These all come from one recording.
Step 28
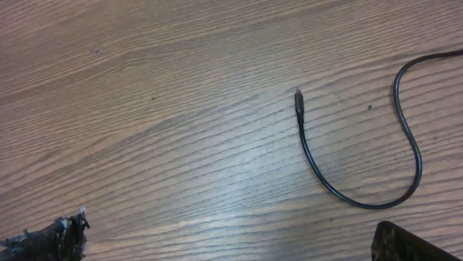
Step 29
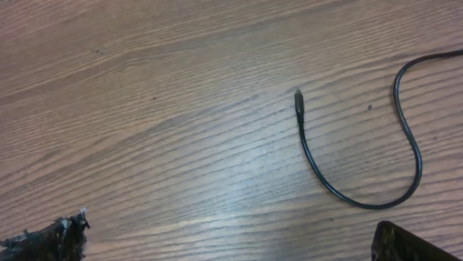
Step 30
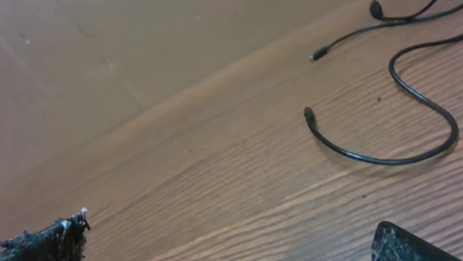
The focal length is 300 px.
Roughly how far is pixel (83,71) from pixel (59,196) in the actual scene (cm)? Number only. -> 23.8
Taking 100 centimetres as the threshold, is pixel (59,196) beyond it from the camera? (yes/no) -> No.
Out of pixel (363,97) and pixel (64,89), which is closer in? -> pixel (363,97)
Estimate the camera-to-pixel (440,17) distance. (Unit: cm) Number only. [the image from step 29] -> 32.9
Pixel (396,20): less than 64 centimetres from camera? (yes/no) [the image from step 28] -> Yes.
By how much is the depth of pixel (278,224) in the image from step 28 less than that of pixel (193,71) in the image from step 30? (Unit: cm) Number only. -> 28.4
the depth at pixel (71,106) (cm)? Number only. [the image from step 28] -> 37.9
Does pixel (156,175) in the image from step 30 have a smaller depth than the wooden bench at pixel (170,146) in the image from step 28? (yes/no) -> No.
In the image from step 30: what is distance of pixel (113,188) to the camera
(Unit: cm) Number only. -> 44.7
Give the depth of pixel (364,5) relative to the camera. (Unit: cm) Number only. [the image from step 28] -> 34.5
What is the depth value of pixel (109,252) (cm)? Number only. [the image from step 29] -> 33.7
